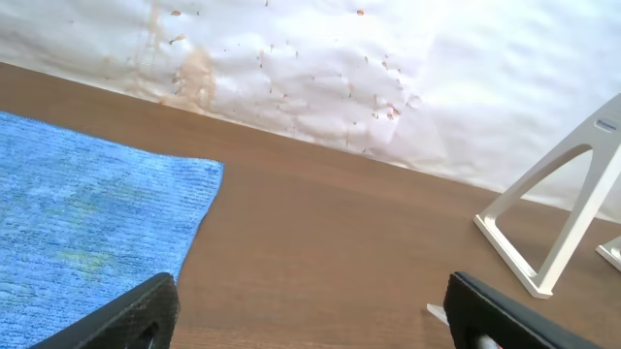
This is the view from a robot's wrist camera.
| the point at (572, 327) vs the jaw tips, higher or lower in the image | Lower. |
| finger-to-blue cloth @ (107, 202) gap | 30.0 cm. |
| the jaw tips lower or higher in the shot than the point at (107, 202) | Lower. |
